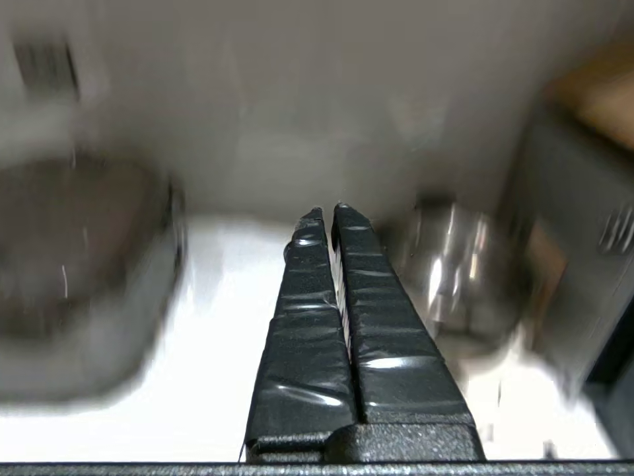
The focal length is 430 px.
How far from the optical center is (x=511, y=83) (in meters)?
0.687

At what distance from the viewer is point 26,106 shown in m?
0.729

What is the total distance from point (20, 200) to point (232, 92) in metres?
0.367

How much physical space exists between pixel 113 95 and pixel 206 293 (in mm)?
384

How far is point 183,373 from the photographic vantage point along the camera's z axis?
52.1 cm

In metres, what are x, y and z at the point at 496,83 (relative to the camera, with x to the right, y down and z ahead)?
(0.286, -0.247, 0.688)

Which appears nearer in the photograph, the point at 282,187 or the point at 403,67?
the point at 403,67

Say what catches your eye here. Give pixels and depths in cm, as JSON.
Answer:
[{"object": "rice cooker", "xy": [29, 278], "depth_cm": 38.2}, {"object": "steel pan", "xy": [457, 264], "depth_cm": 70.0}]

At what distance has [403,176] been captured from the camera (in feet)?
2.550

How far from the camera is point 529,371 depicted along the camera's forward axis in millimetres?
602

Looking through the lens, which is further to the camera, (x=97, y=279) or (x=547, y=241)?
(x=547, y=241)

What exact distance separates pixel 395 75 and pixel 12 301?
1.982ft

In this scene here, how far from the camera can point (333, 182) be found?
2.584 ft

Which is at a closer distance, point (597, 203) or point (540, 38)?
point (597, 203)

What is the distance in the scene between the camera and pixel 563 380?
0.568 m

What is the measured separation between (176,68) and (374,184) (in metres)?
0.398

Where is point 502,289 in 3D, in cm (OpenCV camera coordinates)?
(27.9, 7.8, 64.9)

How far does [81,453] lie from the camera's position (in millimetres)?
430
